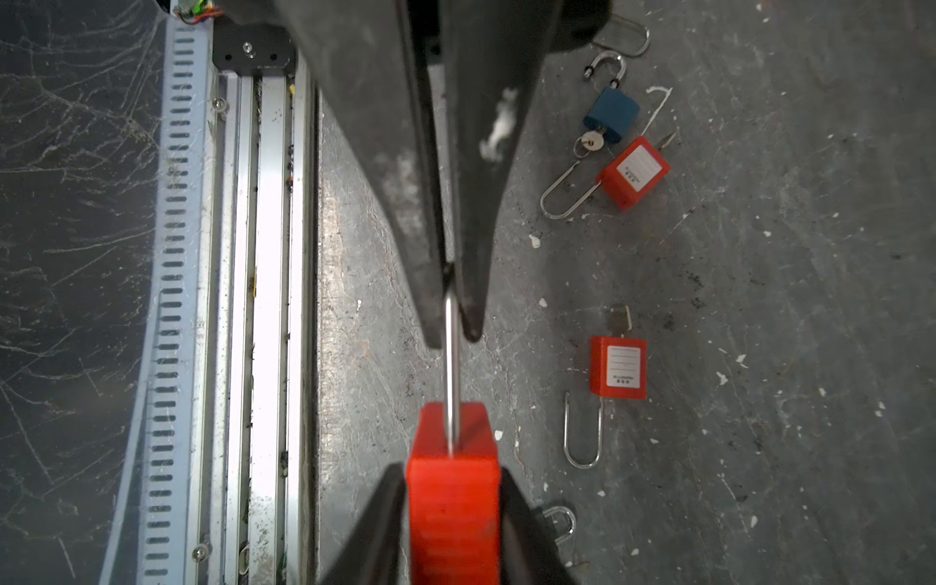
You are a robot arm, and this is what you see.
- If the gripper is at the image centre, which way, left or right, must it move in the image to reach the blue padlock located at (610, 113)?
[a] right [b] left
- [a] right
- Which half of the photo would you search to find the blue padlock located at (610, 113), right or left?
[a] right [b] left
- [a] right
